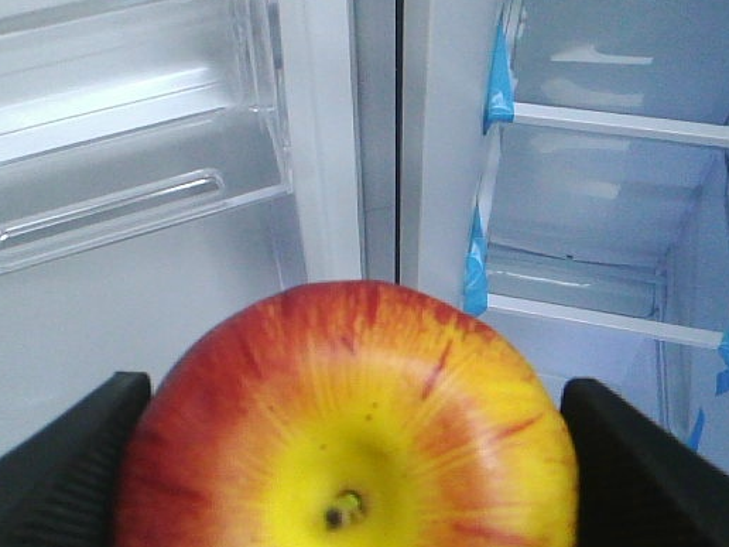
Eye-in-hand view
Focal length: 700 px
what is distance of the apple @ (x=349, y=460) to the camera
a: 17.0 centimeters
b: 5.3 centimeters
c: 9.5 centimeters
c
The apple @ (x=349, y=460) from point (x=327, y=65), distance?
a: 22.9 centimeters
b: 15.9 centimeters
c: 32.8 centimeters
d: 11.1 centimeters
a
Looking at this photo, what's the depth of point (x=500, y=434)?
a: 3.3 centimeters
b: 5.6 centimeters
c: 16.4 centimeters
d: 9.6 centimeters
d
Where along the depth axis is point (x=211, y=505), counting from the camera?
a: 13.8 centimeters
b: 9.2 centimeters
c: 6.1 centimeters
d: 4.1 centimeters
b
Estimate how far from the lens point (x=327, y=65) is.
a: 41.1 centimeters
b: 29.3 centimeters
b
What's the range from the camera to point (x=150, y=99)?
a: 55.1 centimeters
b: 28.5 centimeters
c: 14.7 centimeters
b
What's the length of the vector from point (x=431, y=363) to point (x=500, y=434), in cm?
1.3 centimeters.
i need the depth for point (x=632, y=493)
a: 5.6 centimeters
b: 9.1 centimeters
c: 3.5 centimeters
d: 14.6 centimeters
b
